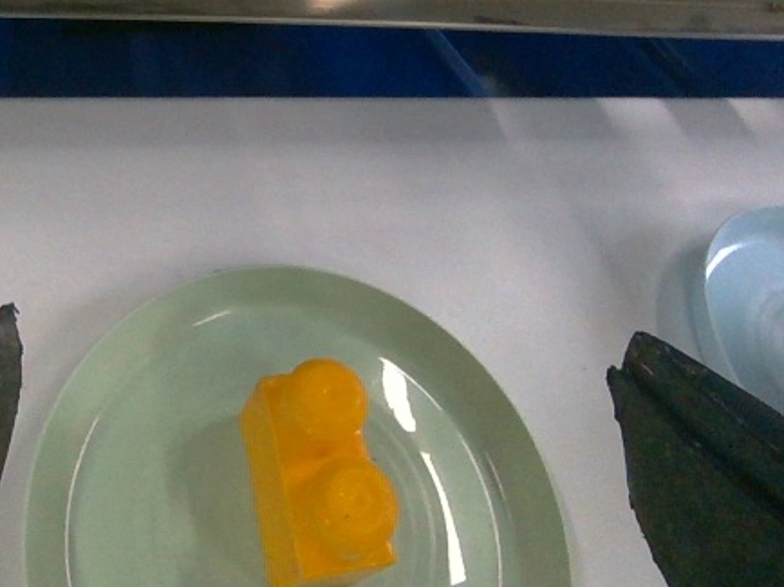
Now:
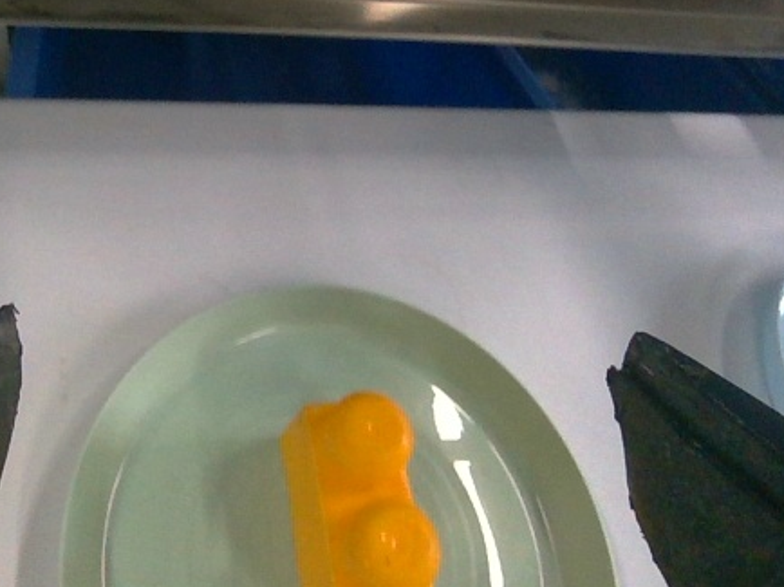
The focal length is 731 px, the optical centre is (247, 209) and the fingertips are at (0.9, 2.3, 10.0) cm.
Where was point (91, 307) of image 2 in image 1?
[46, 300]
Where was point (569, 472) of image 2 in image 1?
[519, 434]
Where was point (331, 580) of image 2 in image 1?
[294, 545]
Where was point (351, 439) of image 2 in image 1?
[307, 405]
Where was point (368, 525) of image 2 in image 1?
[327, 485]
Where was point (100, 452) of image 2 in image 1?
[59, 440]
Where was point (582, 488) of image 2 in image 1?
[531, 448]
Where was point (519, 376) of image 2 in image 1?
[467, 345]
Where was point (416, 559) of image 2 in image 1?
[375, 512]
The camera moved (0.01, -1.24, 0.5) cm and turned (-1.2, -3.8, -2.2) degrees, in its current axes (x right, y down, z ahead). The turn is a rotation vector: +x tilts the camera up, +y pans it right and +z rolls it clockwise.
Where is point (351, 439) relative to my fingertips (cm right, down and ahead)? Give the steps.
Same point in image 1: (307, 405)
Lens distortion: small
With the camera's turn undone = (307, 405) rotated by (1.2, 3.8, 2.2) degrees = (348, 393)
Shift in y = 393 - 439 = -46 px
Pixels from centre = 393 - 209 = 184 px
Depth = (focal length × move down - pixels from centre × move ahead) / shift = (731 × (-1.24) - 184 × 0.5) / (-46) = (-906.44 - 92) / (-46) = -998.44 / (-46) = 21.7 cm
Right of the camera = (x - centre x) × depth / focal length = (351 - 247) × 21.7 / 731 = 3.1 cm
Down from the camera = (y - centre y) × depth / focal length = (439 - 209) × 21.7 / 731 = 6.8 cm
From the fingertips = (right, down, depth) - fingertips = (3.1, 6.8, 21.7) - (0.9, 2.3, 10.0) = (2.2, 4.5, 11.7) cm
Would closing now pinch that exact spot? no
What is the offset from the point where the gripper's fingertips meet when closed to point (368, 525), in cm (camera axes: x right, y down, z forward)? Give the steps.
Same point in image 1: (327, 485)
Lens distortion: small
With the camera's turn undone = (327, 485) rotated by (1.2, 3.8, 2.2) degrees = (365, 474)
Shift in y = 474 - 525 = -51 px
Pixels from centre = 474 - 209 = 265 px
Depth = (focal length × move down - pixels from centre × move ahead) / shift = (731 × (-1.24) - 265 × 0.5) / (-51) = (-906.44 - 132.5) / (-51) = -1038.94 / (-51) = 20.4 cm
Right of the camera = (x - centre x) × depth / focal length = (368 - 247) × 20.4 / 731 = 3.4 cm
Down from the camera = (y - centre y) × depth / focal length = (525 - 209) × 20.4 / 731 = 8.8 cm
From the fingertips = (right, down, depth) - fingertips = (3.4, 8.8, 20.4) - (0.9, 2.3, 10.0) = (2.5, 6.5, 10.4) cm
Would closing now pinch that exact spot? no
